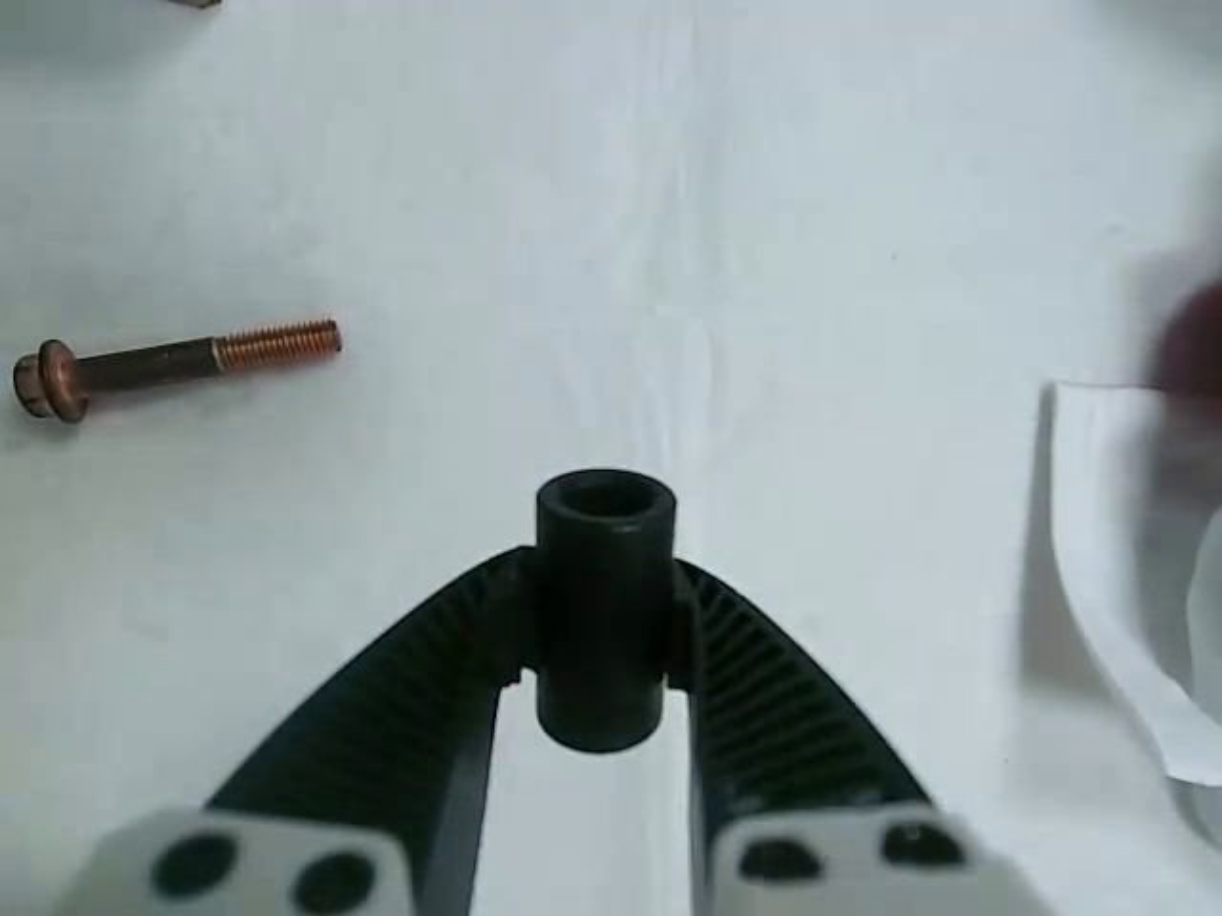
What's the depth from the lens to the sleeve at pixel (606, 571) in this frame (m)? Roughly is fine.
around 0.12 meters
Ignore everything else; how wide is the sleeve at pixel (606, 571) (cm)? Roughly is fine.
around 2 centimeters
